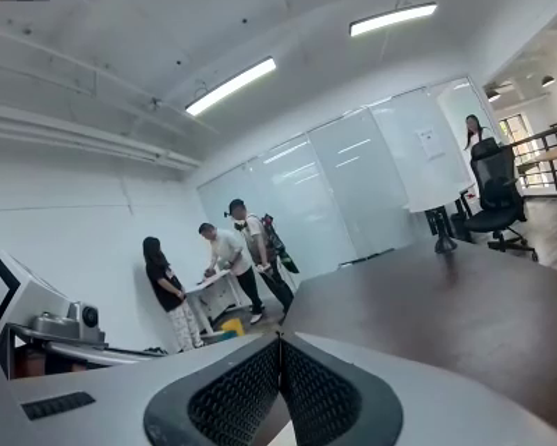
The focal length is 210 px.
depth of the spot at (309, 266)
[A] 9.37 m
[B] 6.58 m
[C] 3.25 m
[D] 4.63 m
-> C
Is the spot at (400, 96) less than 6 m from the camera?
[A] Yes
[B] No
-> A
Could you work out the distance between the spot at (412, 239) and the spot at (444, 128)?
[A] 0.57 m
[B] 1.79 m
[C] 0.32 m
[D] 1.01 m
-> B
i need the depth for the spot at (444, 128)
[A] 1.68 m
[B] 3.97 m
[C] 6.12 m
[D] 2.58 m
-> D
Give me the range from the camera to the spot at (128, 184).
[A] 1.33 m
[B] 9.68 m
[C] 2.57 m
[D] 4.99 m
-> C
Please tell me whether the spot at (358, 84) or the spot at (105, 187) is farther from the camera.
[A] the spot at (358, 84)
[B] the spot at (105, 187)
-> A
